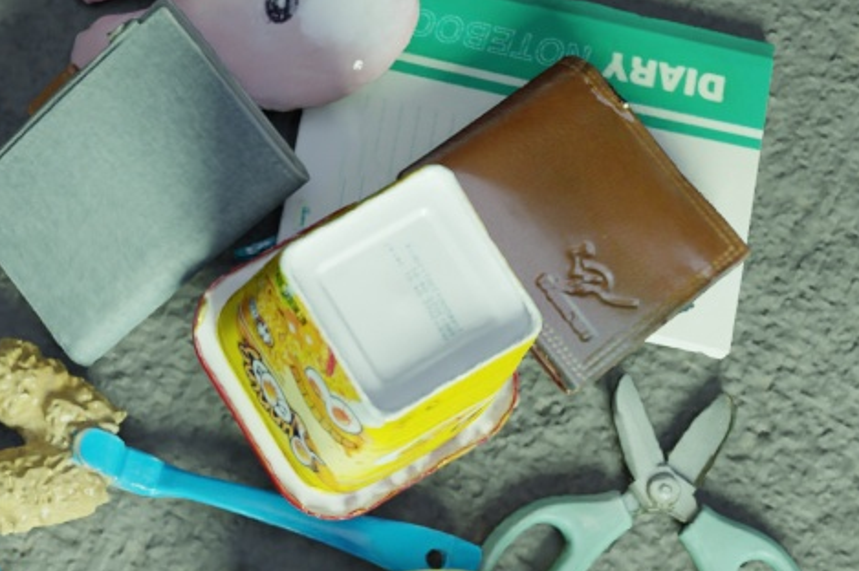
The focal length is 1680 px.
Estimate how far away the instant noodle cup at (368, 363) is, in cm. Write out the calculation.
Edge pixels: (240, 428), (509, 262)
True size ≈ 12.4 cm
Size in pixels = √((509 - 240)² + (428 - 262)²) = 316 px
Depth = focal length · true size / size in pixels = 1680 · 12.4 / 316 = 65.9 cm
